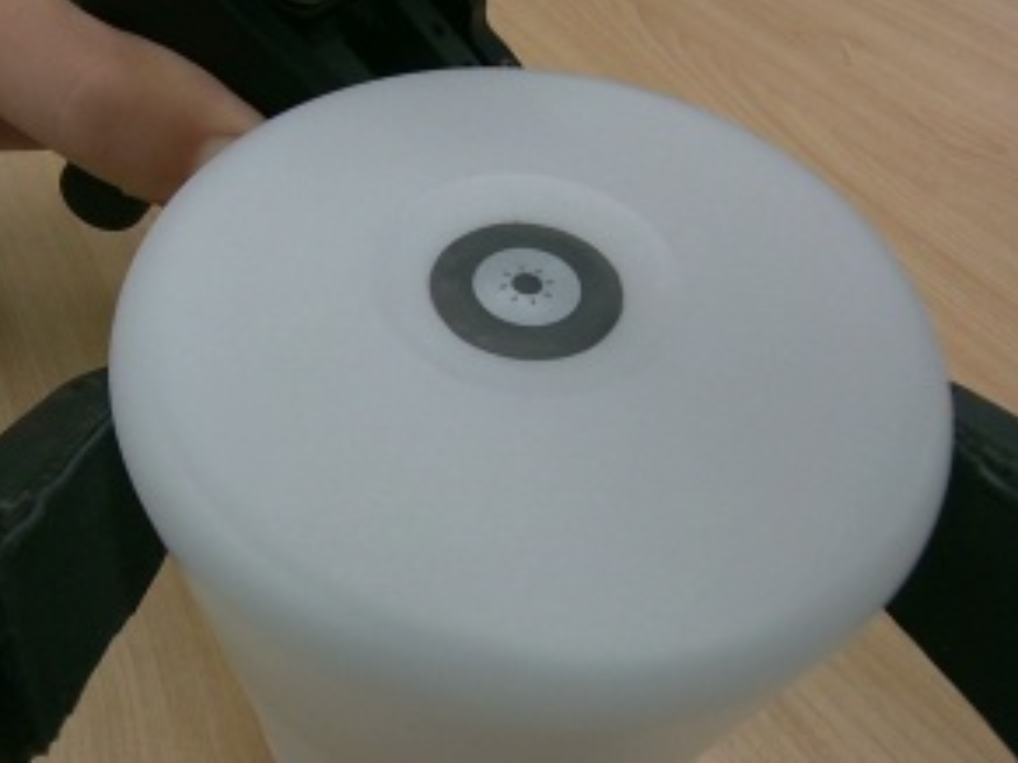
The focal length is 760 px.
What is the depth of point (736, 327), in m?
0.071
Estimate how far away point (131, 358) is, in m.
0.068
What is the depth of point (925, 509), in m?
0.061
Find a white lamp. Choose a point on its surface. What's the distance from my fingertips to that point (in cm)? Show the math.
Where the fingertips would meet: pixel (492, 386), depth ≈ 11.2 cm
White lamp: pixel (533, 432), depth ≈ 6.2 cm
Ahead = object depth − fingertip depth = 6.2 − 11.2 = -5.0 cm
Right of the fingertips ≈ -0.1 cm
Down from the fingertips ≈ 0.1 cm
Distance = √(ahead² + right² + down²) = √((-5.0)² + (-0.1)² + 0.1²) = 5.0 cm
